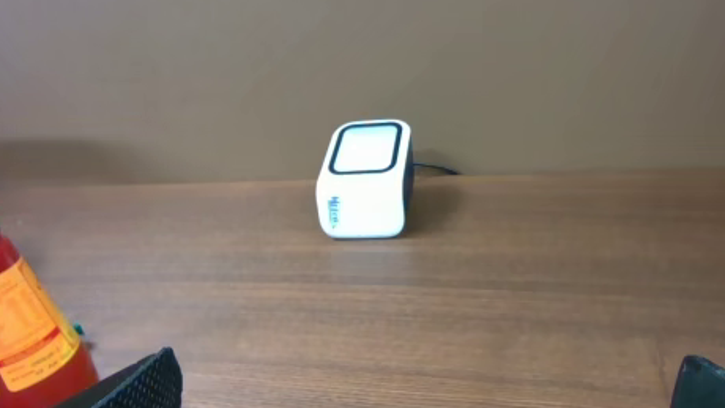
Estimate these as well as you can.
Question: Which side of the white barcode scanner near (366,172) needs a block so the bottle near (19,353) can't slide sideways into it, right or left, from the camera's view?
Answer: left

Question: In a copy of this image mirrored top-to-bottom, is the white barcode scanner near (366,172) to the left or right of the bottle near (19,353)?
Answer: right

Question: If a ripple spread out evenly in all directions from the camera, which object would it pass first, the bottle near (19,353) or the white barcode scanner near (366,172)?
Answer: the bottle

